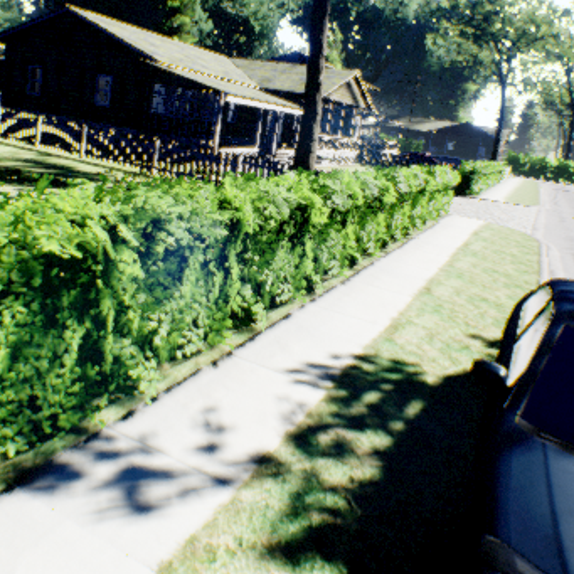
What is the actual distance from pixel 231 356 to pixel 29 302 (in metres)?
2.65

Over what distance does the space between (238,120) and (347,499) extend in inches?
1265

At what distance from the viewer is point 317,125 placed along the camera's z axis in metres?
16.7

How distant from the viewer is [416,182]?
543 inches

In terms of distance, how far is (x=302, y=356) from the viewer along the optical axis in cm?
627

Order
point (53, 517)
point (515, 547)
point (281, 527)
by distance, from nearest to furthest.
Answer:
point (515, 547), point (53, 517), point (281, 527)

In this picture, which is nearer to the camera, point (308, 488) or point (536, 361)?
point (536, 361)

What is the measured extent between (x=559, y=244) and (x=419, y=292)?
10.6 m

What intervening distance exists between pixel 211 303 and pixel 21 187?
9.86 metres

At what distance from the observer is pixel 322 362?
6.19 metres

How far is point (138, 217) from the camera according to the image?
4237 millimetres

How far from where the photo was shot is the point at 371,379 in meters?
5.98

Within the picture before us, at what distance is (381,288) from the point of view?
9.33 meters

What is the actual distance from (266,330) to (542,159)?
76.8m

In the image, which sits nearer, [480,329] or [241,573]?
[241,573]

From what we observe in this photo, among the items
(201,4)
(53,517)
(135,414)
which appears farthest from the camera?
(201,4)

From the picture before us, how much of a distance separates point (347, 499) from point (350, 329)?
3.33 meters

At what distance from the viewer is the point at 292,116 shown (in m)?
40.6

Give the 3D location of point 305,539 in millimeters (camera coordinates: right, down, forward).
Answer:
(111, 1528, 3711)

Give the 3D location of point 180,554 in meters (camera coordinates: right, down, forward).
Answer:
(-0.62, 1.50, 3.43)

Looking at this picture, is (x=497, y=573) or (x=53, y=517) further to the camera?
(x=53, y=517)

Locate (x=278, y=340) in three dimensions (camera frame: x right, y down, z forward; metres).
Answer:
(-0.10, 0.58, 6.56)

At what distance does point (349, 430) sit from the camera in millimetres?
4980
